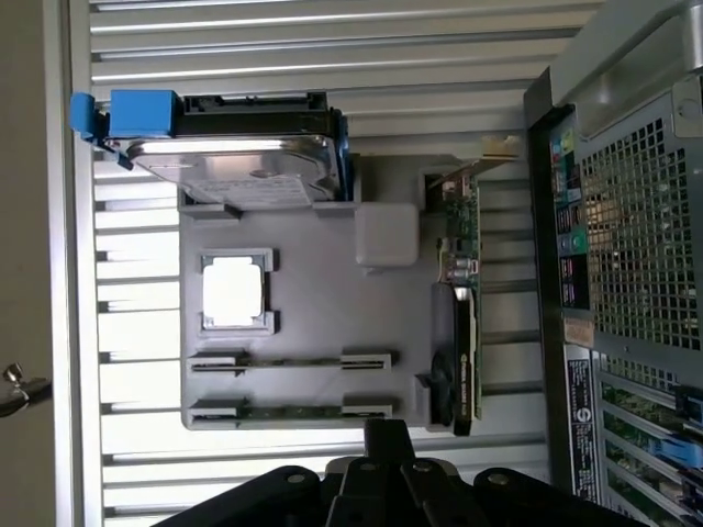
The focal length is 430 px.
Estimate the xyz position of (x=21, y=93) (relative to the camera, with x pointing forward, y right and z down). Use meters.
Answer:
(0.368, -0.283, -0.151)

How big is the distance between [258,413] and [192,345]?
72 millimetres

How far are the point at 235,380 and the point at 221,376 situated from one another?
0.011 meters

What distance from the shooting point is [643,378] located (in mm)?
240

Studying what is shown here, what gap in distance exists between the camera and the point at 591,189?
27.2 cm

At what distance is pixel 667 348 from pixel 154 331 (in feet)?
1.097

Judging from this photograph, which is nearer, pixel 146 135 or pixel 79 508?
pixel 146 135

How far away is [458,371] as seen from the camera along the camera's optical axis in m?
0.253

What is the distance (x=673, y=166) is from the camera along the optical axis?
0.654ft

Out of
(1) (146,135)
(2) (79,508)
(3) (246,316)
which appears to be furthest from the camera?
(2) (79,508)

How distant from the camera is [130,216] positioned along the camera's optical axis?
341mm

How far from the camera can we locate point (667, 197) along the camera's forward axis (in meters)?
0.205

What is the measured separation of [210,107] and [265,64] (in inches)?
7.49

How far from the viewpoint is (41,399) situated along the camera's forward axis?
0.531 metres

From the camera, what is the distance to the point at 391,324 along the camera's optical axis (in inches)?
12.79

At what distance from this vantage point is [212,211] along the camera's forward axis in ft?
0.966

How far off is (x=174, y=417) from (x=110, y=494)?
0.078 metres

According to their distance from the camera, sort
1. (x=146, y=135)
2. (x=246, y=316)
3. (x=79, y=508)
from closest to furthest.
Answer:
(x=146, y=135), (x=246, y=316), (x=79, y=508)

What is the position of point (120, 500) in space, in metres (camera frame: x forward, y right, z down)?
(0.334, -0.180, 0.181)

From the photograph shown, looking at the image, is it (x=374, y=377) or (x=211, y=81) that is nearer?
(x=374, y=377)

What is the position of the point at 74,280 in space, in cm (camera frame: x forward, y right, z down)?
(34.4, -22.2, 0.9)

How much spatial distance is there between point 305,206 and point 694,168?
22.5 centimetres

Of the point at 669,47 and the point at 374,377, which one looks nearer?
the point at 669,47
